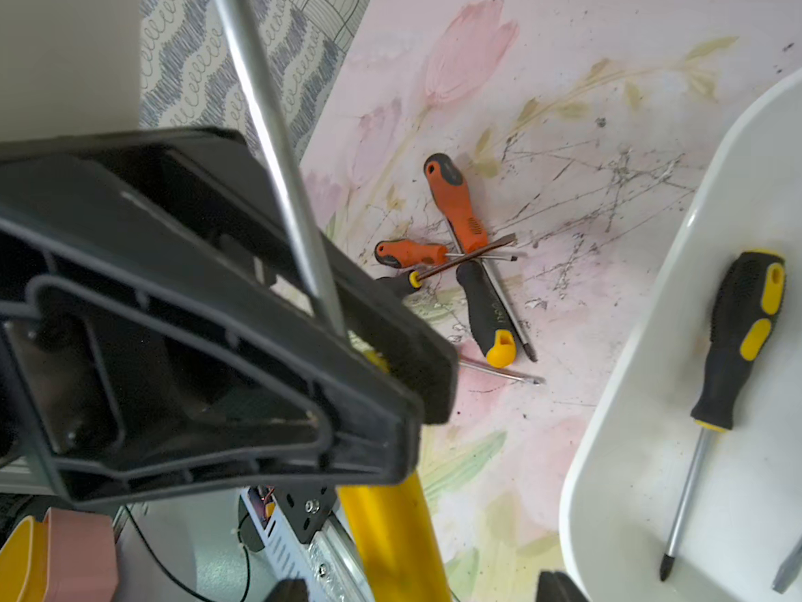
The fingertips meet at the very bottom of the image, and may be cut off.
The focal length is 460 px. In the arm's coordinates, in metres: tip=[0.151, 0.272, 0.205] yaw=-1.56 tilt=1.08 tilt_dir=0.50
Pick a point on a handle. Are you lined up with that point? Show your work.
Handle: pixel (399, 563)
Going straight down, the gripper lands at: (419, 599)
Error right in the image ≈ 0.000 m
Error up in the image ≈ 0.006 m
Image right, in the arm's axes = (cos(yaw), sin(yaw)) = (cos(-1.56), sin(-1.56)) = (0.011, -1.000)
Image up, in the arm's axes = (-sin(yaw), cos(yaw)) = (1.000, 0.011)
Move = error right * image right + error up * image up = 0.000 * (0.011, -1.000) + 0.006 * (1.000, 0.011) = (0.006, 0.000) m
New position = tip + move = (0.151, 0.272) + (0.006, 0.000) = (0.157, 0.272) m
Distance to move = sqrt(0.006^2 + 0.000^2) = 0.006 m
Lined up (within 0.02 m)? 0.006 < 0.02, so yes
